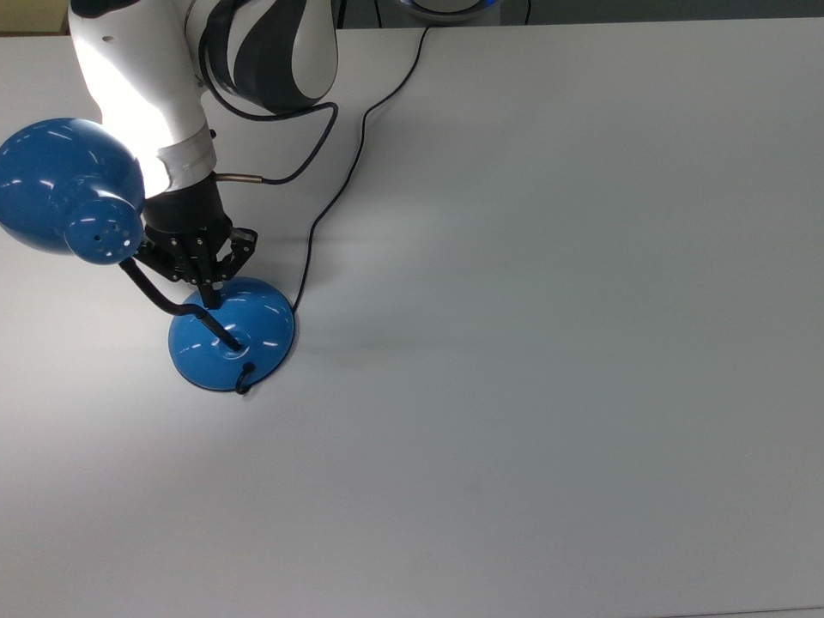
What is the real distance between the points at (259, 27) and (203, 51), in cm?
6.2
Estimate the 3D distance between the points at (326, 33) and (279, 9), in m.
0.045
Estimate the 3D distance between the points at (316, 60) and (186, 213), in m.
0.198
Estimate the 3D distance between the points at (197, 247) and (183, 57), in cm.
20.5
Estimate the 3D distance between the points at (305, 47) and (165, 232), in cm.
23.5
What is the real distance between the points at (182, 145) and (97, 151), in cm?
7.9
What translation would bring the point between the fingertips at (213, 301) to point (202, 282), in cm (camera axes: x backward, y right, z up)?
3.1, 0.1, 2.0
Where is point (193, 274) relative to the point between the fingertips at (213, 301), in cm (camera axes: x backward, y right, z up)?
4.7, -0.3, 2.9
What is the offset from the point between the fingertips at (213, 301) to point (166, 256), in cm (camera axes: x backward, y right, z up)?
5.1, -3.0, 4.8
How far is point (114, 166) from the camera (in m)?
0.671
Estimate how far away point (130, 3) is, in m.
0.593
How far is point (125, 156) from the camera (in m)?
0.675
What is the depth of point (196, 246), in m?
0.779
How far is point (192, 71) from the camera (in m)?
0.664
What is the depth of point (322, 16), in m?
0.669
